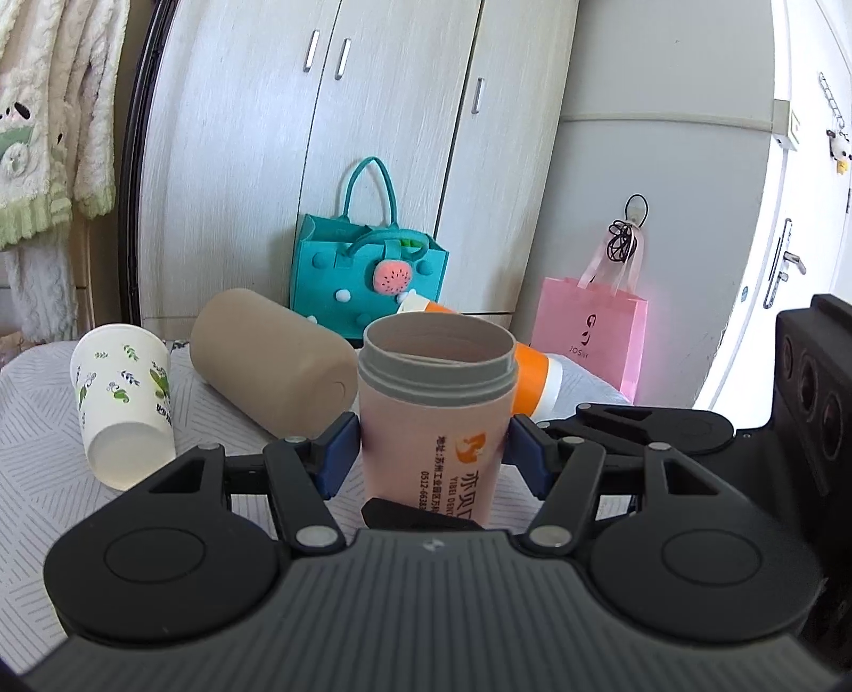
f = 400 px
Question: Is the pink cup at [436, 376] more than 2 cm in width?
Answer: Yes

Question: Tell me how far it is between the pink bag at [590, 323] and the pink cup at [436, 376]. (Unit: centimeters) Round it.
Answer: 87

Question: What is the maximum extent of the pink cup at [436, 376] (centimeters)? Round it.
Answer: 7

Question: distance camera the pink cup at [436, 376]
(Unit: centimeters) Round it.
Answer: 12

